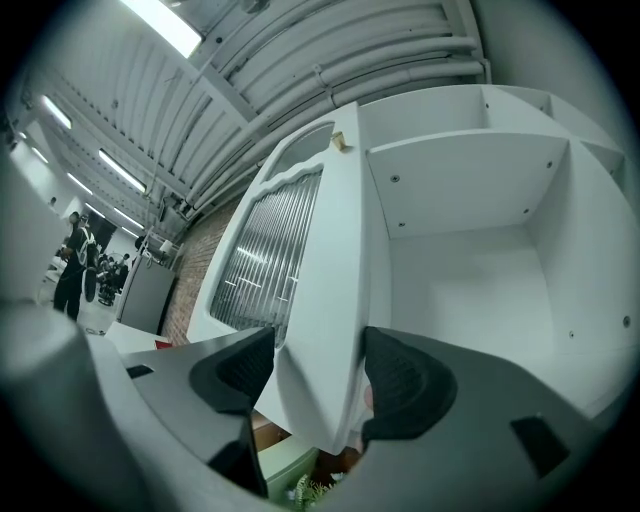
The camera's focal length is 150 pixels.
distance from the door at <320, 299> to the point at <210, 352>?
3.1 in
ok so the door at <320, 299> and the point at <282, 166>, which one is further away from the camera in this shot
the point at <282, 166>
Can you tell how much farther the camera is from the point at <371, 216> than from the point at <210, 352>?
3.1 in
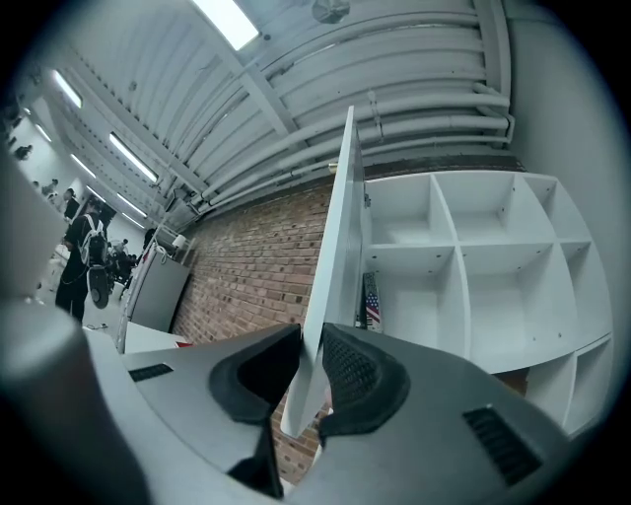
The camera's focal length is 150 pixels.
distance from the point at <214, 145> to the point at <250, 188>?
35.2 in
ok so the white cabinet door at <335, 247> and the point at <214, 145>, which one is further away from the camera in this shot
the point at <214, 145>
Can you tell how much farther the camera is from the point at <250, 171> than from the point at <301, 244>?
27.2 in
